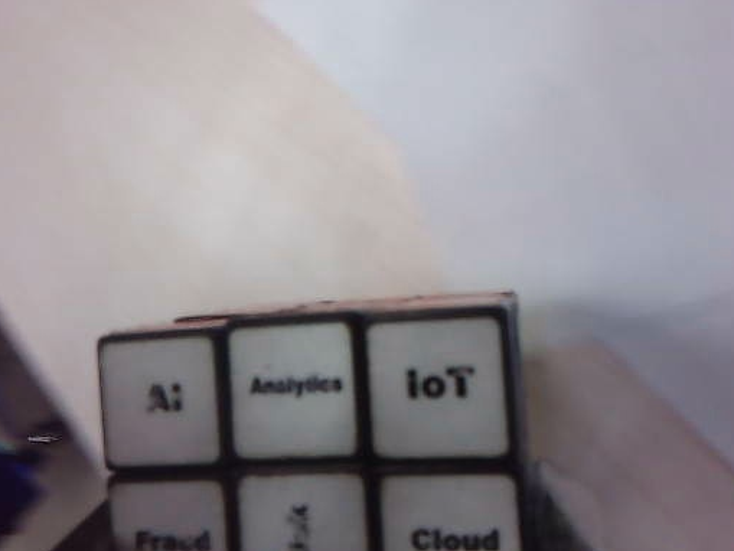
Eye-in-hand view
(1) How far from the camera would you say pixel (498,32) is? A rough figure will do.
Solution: About 147 mm
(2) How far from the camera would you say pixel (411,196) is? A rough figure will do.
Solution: About 162 mm
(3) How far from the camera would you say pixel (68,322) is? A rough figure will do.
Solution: About 250 mm
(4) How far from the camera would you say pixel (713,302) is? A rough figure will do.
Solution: About 125 mm
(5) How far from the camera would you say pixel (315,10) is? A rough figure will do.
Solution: About 176 mm
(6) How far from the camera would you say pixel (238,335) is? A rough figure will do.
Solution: About 88 mm
